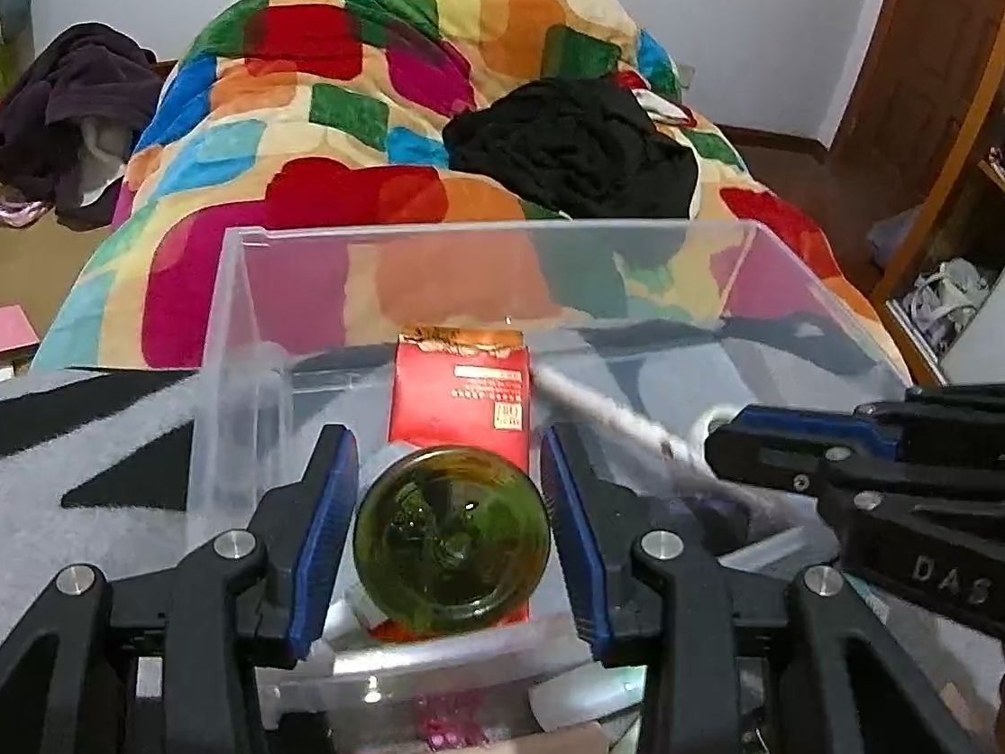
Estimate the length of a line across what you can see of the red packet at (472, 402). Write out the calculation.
Actual size ≈ 5.4 cm
Endpoints: (392, 391), (530, 410)
Apparent size = √((530 − 392)² + (410 − 391)²) = 139 px
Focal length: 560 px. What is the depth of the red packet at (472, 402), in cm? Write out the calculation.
Distance = focal length × actual size / apparent size = 560 × 5.4 / 139 = 21.8 cm
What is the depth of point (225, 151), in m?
0.54
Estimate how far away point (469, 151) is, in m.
0.62
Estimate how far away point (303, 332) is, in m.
0.23
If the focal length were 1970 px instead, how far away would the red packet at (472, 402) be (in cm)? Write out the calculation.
Distance = focal length × actual size / apparent size = 1970 × 5.4 / 139 = 76.5 cm
